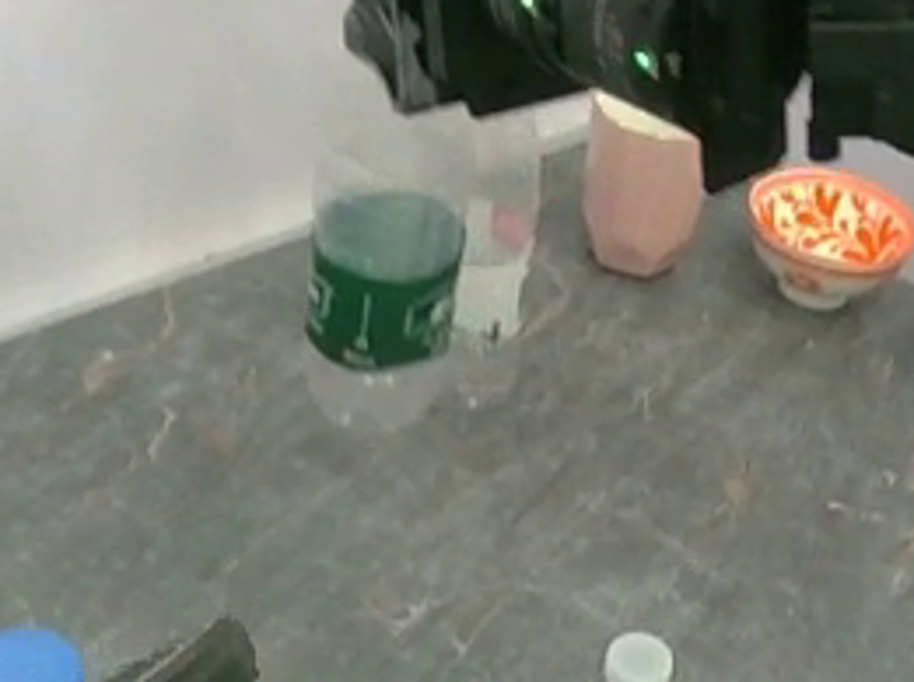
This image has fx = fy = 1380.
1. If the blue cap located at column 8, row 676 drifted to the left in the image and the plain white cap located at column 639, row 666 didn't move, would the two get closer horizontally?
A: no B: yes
A
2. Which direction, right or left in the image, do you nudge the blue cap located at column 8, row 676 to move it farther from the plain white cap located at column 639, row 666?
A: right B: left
B
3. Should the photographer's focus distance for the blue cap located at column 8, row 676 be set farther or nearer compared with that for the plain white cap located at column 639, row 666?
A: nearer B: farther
A
